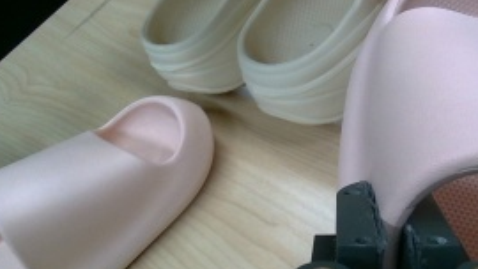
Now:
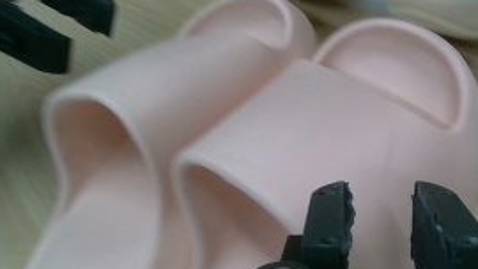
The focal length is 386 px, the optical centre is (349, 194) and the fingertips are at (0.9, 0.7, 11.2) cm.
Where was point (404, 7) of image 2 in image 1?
[265, 106]
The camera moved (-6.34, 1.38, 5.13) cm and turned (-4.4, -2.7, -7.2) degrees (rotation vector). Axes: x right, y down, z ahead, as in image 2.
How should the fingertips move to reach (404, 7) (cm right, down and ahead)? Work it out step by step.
Match in image 1: (265, 106)
Lens distortion: small
Without the rotation = (265, 106) rotated by (4.4, 2.7, 7.2) degrees = (296, 66)
Disparity in x = 296 − 404 = -108 px
Pixels from centre = 296 − 349 = -53 px
Depth = (focal length × move right − pixels from centre × move ahead) / disparity = (386 × (-6.34) − (-53) × 5.13) / (-108) = (-2447.24 − (-271.89)) / (-108) = -2175.35 / (-108) = 20.1 cm
Right of the camera = (x − centre x) × depth / focal length = (404 − 349) × 20.1 / 386 = 2.9 cm
Down from the camera = (y − centre y) × depth / focal length = (7 − 194) × 20.1 / 386 = -9.7 cm
From the fingertips = (right, down, depth) − fingertips = (2.9, -9.7, 20.1) − (0.9, 0.7, 11.2) = (2.0, -10.4, 8.9) cm
Between the fingers? no
